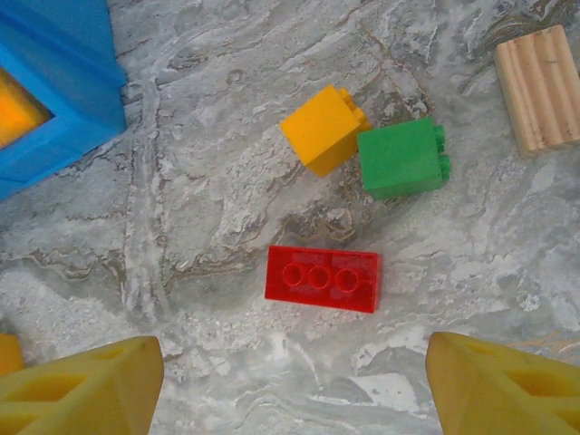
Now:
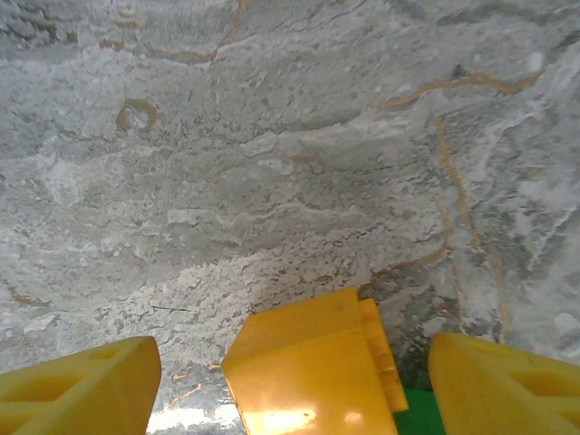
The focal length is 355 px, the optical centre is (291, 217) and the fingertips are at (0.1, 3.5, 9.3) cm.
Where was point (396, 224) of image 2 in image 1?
[355, 70]
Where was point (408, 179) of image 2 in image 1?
[354, 50]
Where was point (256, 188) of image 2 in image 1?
[289, 82]
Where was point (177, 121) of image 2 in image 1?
[251, 71]
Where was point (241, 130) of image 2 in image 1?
[278, 62]
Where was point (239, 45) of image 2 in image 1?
[271, 32]
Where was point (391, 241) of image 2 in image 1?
[355, 78]
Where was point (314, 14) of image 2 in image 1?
[298, 8]
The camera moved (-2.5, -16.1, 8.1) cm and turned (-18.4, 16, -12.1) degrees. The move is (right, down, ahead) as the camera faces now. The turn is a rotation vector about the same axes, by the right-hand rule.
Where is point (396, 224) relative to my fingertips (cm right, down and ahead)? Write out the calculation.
Same point in image 1: (355, 70)
Lens distortion: small
With the camera's turn undone = (355, 70) rotated by (18.4, -16, 12.1) degrees = (306, -73)
Parallax in y = -73 - 224 = -297 px
Pixels from centre = -73 - 217 = -290 px
Depth = (focal length × move down - pixels from centre × move ahead) / parallax = (355 × (-16.1) - (-290) × 8.1) / (-297) = (-5715.5 - (-2349)) / (-297) = -3366.5 / (-297) = 11.3 cm
Right of the camera = (x - centre x) × depth / focal length = (396 - 291) × 11.3 / 355 = 3.3 cm
Down from the camera = (y - centre y) × depth / focal length = (224 - 217) × 11.3 / 355 = 0.2 cm
From the fingertips = (right, down, depth) - fingertips = (3.3, 0.2, 11.3) - (0.1, 3.5, 9.3) = (3.2, -3.3, 2.0) cm
Between the fingers? no
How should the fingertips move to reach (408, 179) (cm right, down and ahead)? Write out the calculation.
Same point in image 1: (354, 50)
Lens distortion: small
With the camera's turn undone = (354, 50) rotated by (18.4, -16, 12.1) degrees = (311, -101)
Parallax in y = -101 - 179 = -280 px
Pixels from centre = -101 - 217 = -318 px
Depth = (focal length × move down - pixels from centre × move ahead) / parallax = (355 × (-16.1) - (-318) × 8.1) / (-280) = (-5715.5 - (-2575.8)) / (-280) = -3139.7 / (-280) = 11.2 cm
Right of the camera = (x - centre x) × depth / focal length = (408 - 291) × 11.2 / 355 = 3.7 cm
Down from the camera = (y - centre y) × depth / focal length = (179 - 217) × 11.2 / 355 = -1.2 cm
From the fingertips = (right, down, depth) - fingertips = (3.7, -1.2, 11.2) - (0.1, 3.5, 9.3) = (3.6, -4.7, 1.9) cm
Between the fingers? no
